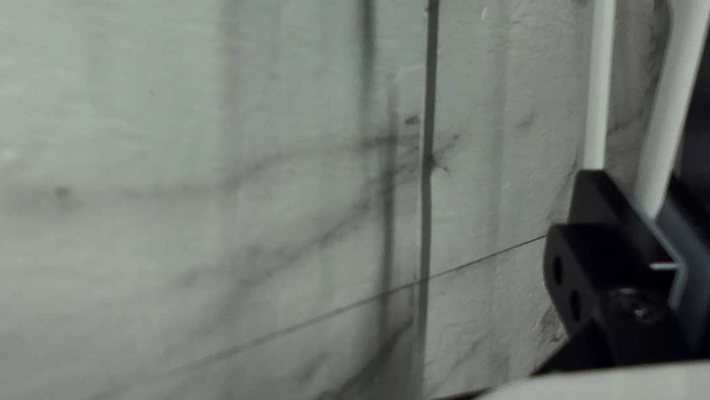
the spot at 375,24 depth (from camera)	7.9 inches
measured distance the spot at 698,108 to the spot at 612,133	13.5 inches
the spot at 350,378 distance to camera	8.1 inches
